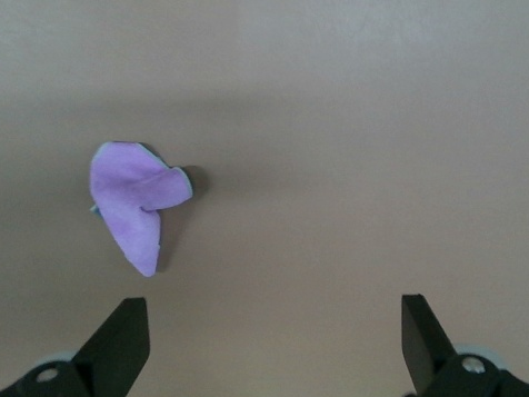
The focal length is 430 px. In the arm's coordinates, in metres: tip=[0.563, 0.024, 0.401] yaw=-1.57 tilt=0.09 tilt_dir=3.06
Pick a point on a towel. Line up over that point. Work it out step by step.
Towel: at (129, 198)
Spot straight below the gripper: (296, 125)
Gap right in the image: about -0.216 m
Gap up in the image: about -0.088 m
Image right, in the arm's axes = (cos(yaw), sin(yaw)) = (cos(-1.57), sin(-1.57)) = (0.001, -1.000)
Image up, in the arm's axes = (-sin(yaw), cos(yaw)) = (1.000, 0.001)
Move = gap right * image right + gap up * image up = -0.216 * (0.001, -1.000) + (-0.088) * (1.000, 0.001) = (-0.088, 0.216) m
Target = tip + move = (0.563, 0.024) + (-0.088, 0.216) = (0.475, 0.240) m
Length of the move = sqrt((-0.088)^2 + 0.216^2) = 0.233 m
Lined up to begin with (within 0.02 m)? 0.233 >= 0.02, so no
